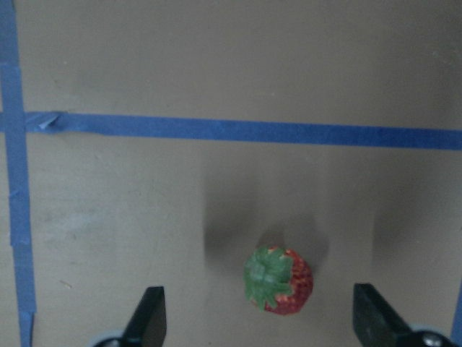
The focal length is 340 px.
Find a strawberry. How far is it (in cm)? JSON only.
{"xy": [278, 276], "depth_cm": 14.9}
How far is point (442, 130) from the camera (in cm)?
16.3
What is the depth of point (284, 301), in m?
0.15
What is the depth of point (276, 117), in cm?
16.1
